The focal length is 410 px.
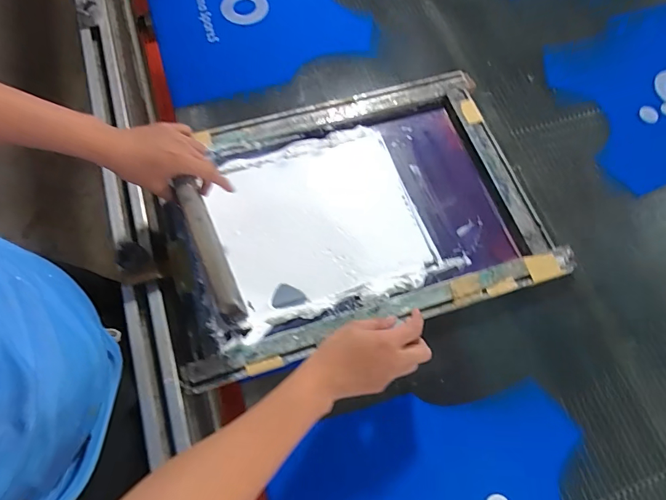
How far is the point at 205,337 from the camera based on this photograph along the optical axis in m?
0.559

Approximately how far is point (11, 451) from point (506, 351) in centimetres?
55.8

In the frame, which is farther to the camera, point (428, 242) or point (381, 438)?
point (428, 242)

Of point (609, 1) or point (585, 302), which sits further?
point (609, 1)

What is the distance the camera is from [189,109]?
74.3cm

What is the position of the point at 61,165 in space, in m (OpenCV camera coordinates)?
(-0.990, -0.307, 1.493)

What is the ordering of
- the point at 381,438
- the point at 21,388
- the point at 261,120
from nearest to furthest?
the point at 21,388, the point at 381,438, the point at 261,120

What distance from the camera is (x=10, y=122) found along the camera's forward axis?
432 millimetres

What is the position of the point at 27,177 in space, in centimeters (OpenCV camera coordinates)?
(-112.2, -26.6, 150.1)

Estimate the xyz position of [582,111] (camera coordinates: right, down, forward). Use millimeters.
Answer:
(465, -257, 761)

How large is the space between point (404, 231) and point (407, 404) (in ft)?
0.860

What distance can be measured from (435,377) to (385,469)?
137 millimetres

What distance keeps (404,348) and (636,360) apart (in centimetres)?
37.4

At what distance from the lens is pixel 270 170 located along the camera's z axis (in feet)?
2.321

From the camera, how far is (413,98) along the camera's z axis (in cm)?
74.7

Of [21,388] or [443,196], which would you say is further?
[443,196]

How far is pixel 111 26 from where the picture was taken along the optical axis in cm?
82.8

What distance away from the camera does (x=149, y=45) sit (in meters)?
1.255

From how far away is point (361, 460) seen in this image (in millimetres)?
537

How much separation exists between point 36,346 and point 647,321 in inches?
29.77

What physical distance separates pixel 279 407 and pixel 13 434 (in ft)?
0.715

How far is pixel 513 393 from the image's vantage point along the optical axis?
56.9cm

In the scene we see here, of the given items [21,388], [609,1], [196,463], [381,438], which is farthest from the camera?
[609,1]
